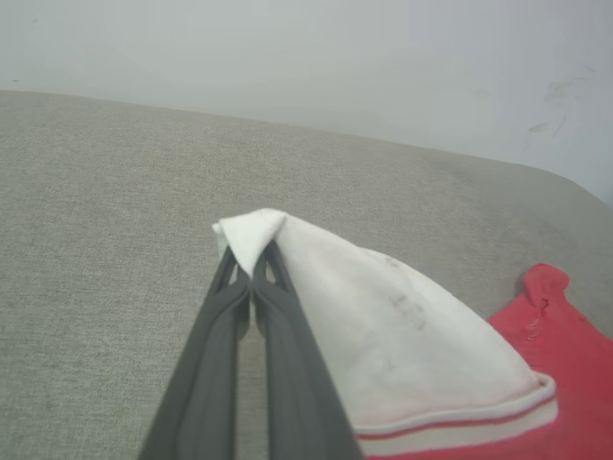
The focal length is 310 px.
[INFO] depth at the spot at (x=206, y=130): 39.5 cm
[INFO] distance between the spot at (x=536, y=109) and the spot at (x=272, y=39): 62.4 cm
[INFO] the spot at (x=323, y=207)–the spot at (x=93, y=68) distance: 52.5 cm
[INFO] the spot at (x=536, y=109) to the spot at (x=323, y=207) depth separation: 42.6 cm
[INFO] the spot at (x=93, y=68) vs the spot at (x=472, y=223) nearer: the spot at (x=472, y=223)
[INFO] the spot at (x=317, y=177) depth: 36.9 cm
[INFO] distance from the spot at (x=317, y=177) to the spot at (x=472, y=223): 18.6 cm
